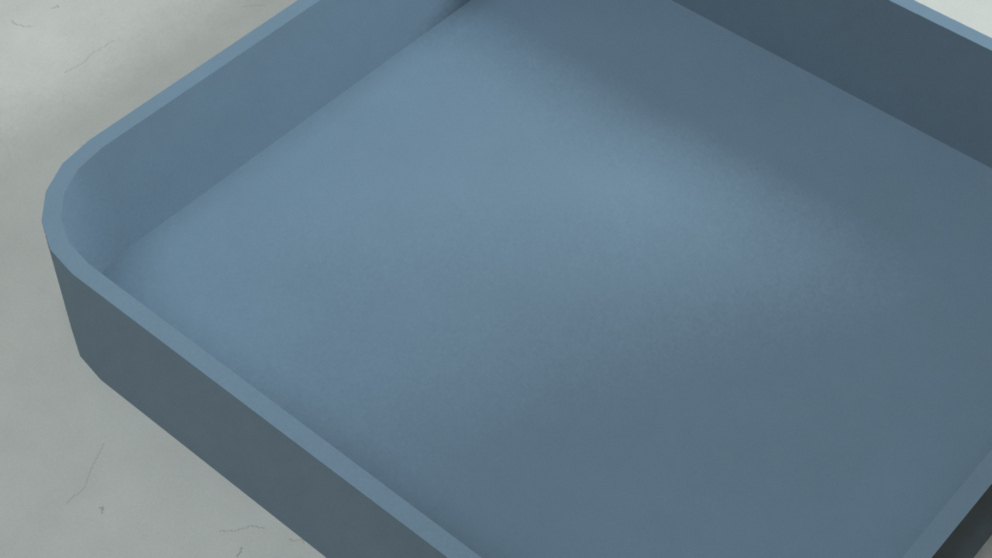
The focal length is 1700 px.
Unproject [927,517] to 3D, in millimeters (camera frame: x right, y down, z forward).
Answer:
(139, 77, 546)

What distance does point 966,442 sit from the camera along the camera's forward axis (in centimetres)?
56.6

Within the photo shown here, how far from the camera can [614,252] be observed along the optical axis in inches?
24.49

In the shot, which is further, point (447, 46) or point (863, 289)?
point (447, 46)

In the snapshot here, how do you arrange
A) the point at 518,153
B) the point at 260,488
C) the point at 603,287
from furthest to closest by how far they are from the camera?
the point at 518,153, the point at 603,287, the point at 260,488

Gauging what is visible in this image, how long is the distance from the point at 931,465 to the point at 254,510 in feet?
0.73

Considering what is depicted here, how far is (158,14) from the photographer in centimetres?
71.5

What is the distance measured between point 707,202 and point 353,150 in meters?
0.14

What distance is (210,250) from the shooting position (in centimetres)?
62.1

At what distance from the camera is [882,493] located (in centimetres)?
55.2

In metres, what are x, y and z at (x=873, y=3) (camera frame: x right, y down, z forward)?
(0.143, -0.105, 0.645)

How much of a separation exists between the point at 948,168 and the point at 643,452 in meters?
0.18

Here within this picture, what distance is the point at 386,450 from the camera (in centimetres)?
56.2

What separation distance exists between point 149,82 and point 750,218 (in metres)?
0.25

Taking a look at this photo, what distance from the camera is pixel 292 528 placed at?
543 mm

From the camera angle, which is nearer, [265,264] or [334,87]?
[265,264]

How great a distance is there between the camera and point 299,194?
641 mm

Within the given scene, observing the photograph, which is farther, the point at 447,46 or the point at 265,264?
the point at 447,46

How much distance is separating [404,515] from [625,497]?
9.5cm

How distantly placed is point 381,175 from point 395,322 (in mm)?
74

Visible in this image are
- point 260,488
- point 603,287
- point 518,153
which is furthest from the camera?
point 518,153

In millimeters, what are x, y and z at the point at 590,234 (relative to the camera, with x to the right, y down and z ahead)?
(35, -16, 628)

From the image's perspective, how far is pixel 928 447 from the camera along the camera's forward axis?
22.22 inches
